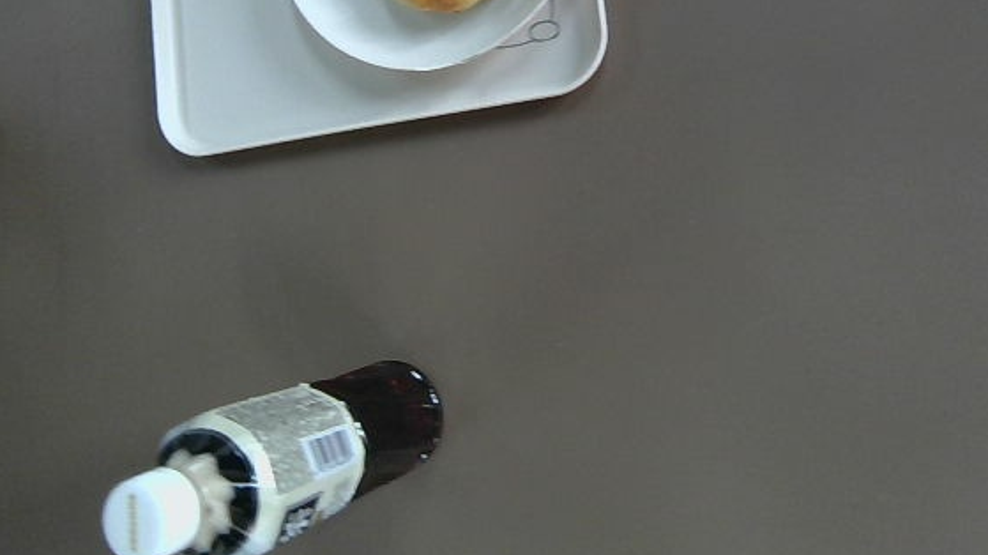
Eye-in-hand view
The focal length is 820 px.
Is the 0.1 m opening of the gripper wide enough for the bottle?

yep

In this wrist-camera image, is the tray near (246, 78) farther from the camera than the bottle or closer to it?

farther

Tell me whether the bottle needs to go down or up in the image to reach the tray near (246, 78).

up

